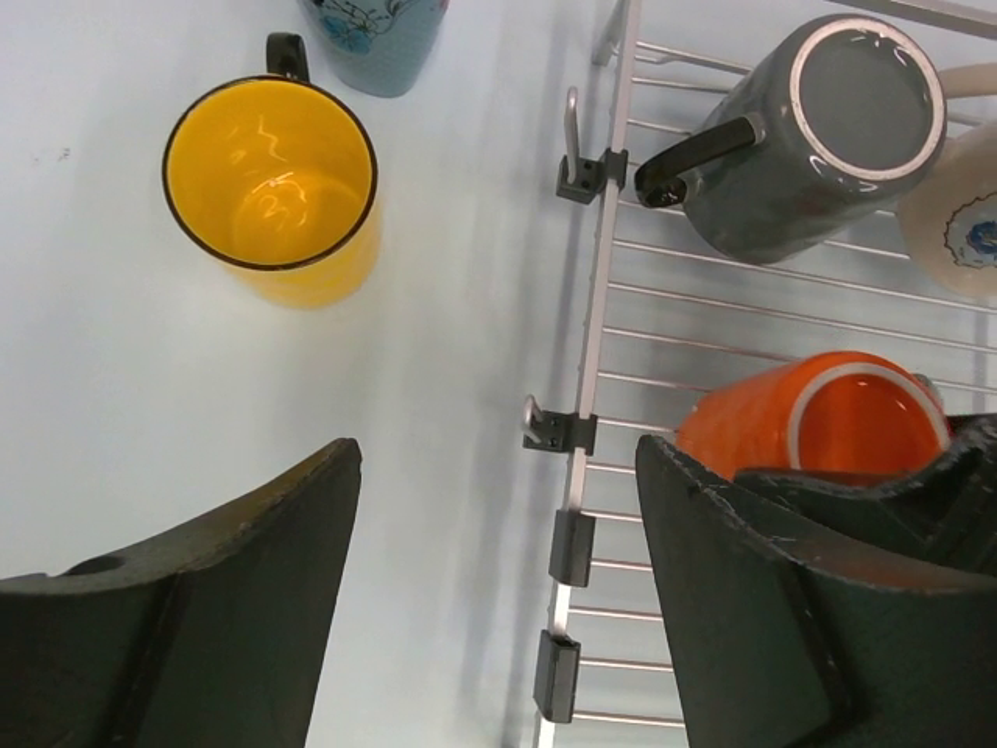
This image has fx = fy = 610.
(1) If the yellow mug were nudged toward the picture's centre line, which way would it travel, right or left?
Solution: Right
(2) If the gripper must avoid moving toward the yellow mug, should it shift right or left in the camera image?
Solution: Right
(3) Would a gripper moving from the blue cup at (382, 39) to the dark grey cup at (832, 128) need to go rightward in the frame?
Solution: Yes
(4) To narrow the gap between the dark grey cup at (832, 128) and the blue cup at (382, 39) by nudging only the blue cup at (382, 39), which side of the blue cup at (382, 39) do you touch, right or left, in the camera's view?
Solution: Left
